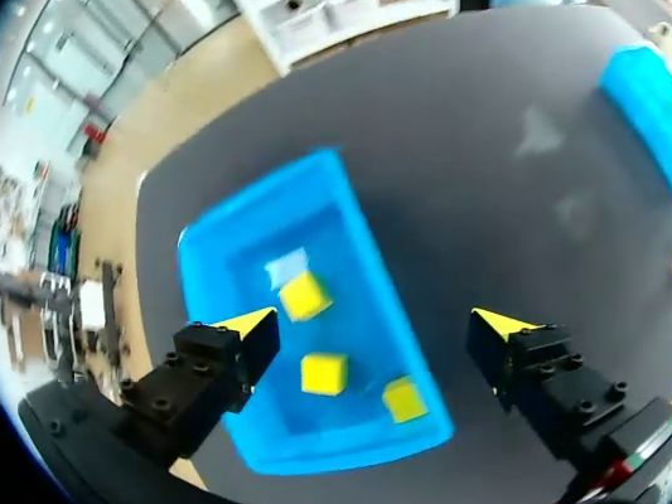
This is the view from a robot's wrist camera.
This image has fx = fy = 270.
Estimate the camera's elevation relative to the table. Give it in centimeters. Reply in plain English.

The camera is at 23.4 centimetres.

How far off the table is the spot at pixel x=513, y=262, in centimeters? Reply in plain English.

It's 0.0 centimetres up.

